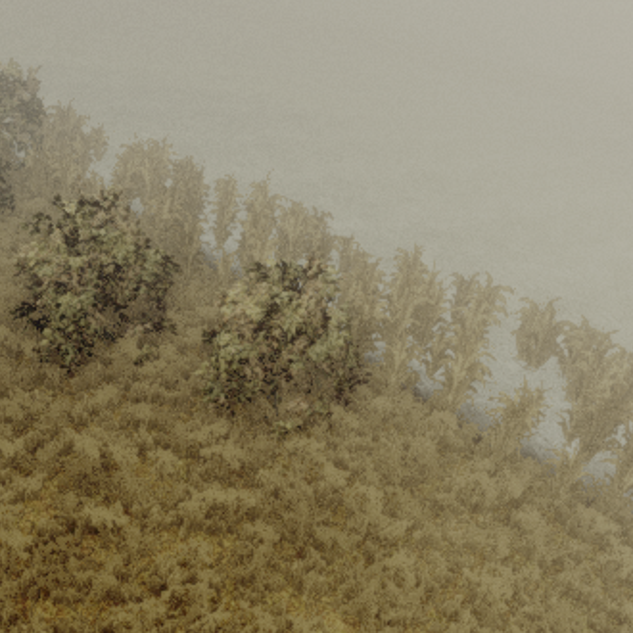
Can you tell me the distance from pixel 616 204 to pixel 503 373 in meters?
20.3

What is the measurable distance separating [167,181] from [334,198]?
20.4 feet

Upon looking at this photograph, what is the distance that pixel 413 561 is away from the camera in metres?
8.58

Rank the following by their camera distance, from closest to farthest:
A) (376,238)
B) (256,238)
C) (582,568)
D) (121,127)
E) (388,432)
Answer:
(582,568), (388,432), (256,238), (376,238), (121,127)

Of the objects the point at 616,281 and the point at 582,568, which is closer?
the point at 582,568

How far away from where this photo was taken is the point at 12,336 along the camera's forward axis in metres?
11.0

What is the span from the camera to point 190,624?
288 inches

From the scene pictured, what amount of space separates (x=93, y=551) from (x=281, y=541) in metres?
2.53

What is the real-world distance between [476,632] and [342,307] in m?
5.62

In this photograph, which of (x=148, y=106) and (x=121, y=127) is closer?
(x=121, y=127)

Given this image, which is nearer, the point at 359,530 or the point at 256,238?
the point at 359,530

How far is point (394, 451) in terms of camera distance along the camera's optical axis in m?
10.0

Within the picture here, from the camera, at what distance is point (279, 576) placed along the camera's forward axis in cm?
780

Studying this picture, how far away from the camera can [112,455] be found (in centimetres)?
938

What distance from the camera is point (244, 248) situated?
16352 mm

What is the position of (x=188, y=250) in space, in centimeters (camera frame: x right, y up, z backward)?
(-301, 158, -1422)

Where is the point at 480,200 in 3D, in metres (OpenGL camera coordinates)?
(7.02, 5.06, -26.58)

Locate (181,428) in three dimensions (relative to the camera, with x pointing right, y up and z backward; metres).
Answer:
(-2.14, -1.74, -9.65)

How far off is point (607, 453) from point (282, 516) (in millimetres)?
7041

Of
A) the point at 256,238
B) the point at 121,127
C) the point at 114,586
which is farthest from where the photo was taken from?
the point at 121,127
